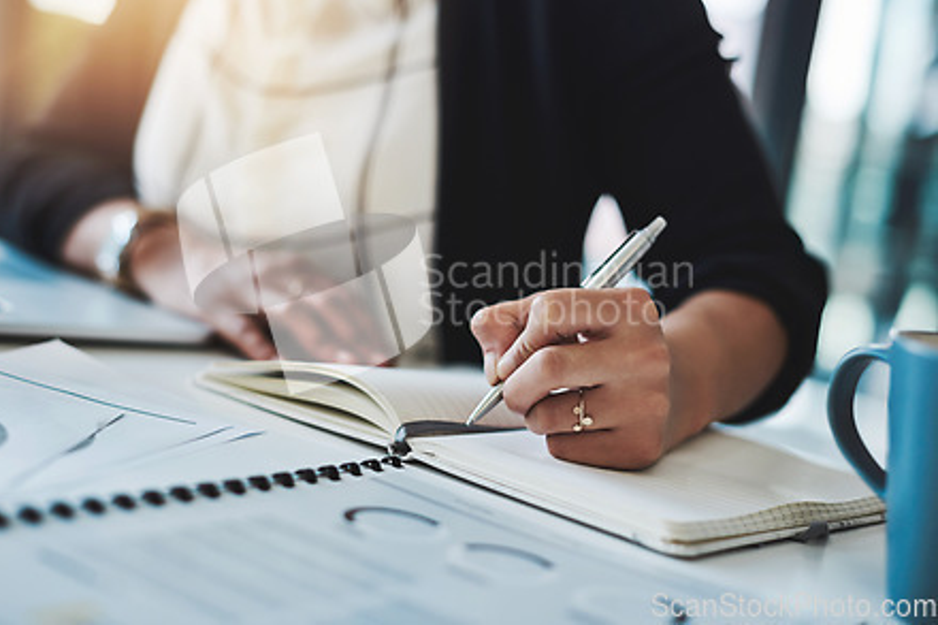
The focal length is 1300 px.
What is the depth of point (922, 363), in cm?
38.9
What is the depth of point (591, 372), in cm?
49.6
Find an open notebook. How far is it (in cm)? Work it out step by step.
Location: (523, 470)
Opposite edges: (203, 374), (875, 521)
Size in pixels = √((875 − 203)² + (521 − 374)²) = 688 px
Physical size ≈ 26.7 cm
Depth = focal length × physical size / size in pixels = 1300 × 26.7 / 688 = 50.5 cm
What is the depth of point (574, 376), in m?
0.492
